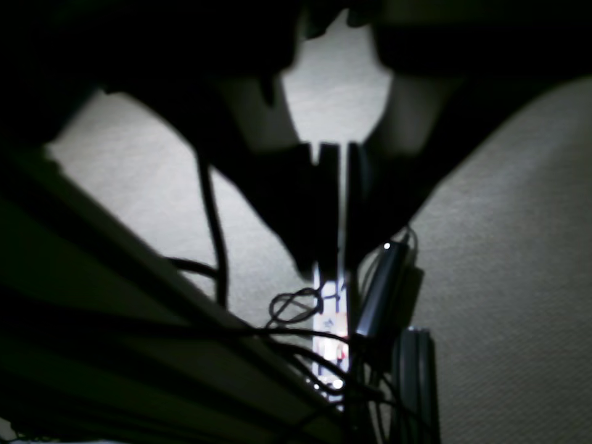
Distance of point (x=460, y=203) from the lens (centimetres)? Approx. 76.2 centimetres
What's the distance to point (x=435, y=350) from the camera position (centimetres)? Approx. 57.9 centimetres
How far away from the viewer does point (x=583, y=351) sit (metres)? Approx. 0.509 metres
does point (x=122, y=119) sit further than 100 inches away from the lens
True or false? False
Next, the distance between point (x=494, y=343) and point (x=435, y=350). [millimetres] Approx. 104 millimetres
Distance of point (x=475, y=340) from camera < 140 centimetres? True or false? True
